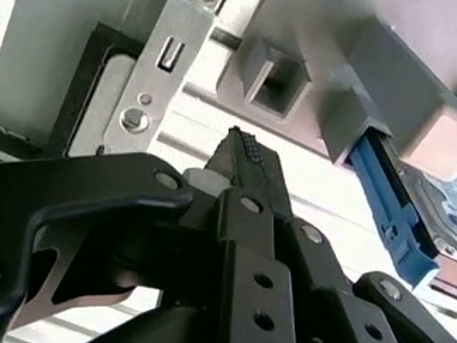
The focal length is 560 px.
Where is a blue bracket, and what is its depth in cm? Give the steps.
Pixel: (395, 219)
Endpoints: (374, 218), (407, 204)
Apparent span = sqrt((407 - 374)^2 + (218 - 204)^2) = 36 px
True span: about 1.8 cm
Depth = focal length * true span / apparent span = 560 * 1.8 / 36 = 28.0 cm
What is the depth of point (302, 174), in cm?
39.9
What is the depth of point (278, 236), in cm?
12.4
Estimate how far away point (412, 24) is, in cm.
33.3
